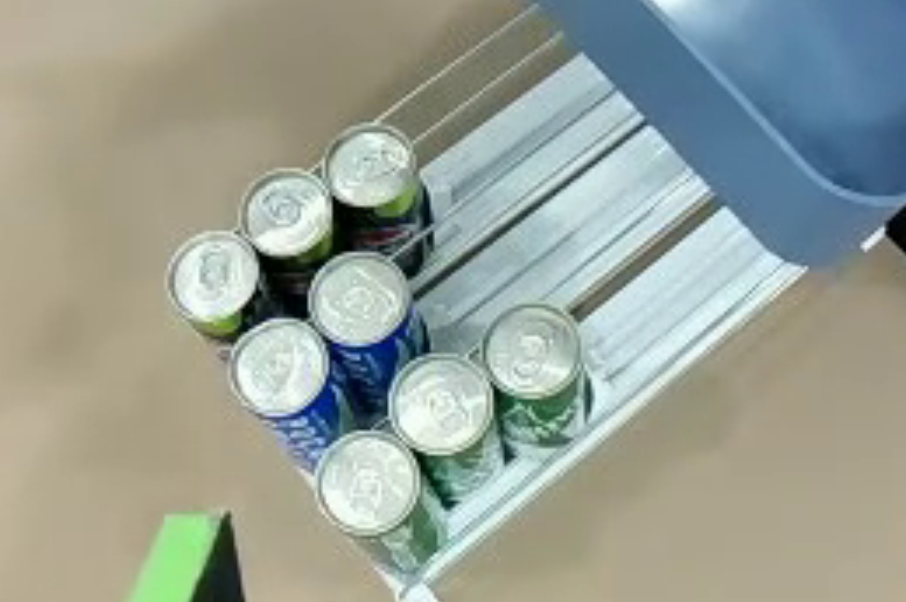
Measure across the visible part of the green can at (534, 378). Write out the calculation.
Actual span ≈ 4.7 cm
Edges: (493, 388), (586, 367)
Span in the image = √((586 − 493)² + (388 − 367)²) = 95 px
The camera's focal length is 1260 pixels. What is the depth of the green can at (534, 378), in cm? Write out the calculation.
Depth = focal length × actual span / span in the image = 1260 × 4.7 / 95 = 62.3 cm
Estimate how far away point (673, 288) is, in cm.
77.8
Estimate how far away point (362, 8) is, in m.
0.878
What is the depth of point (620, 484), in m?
0.731
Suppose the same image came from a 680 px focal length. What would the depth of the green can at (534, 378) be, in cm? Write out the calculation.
Depth = focal length × actual span / span in the image = 680 × 4.7 / 95 = 33.6 cm
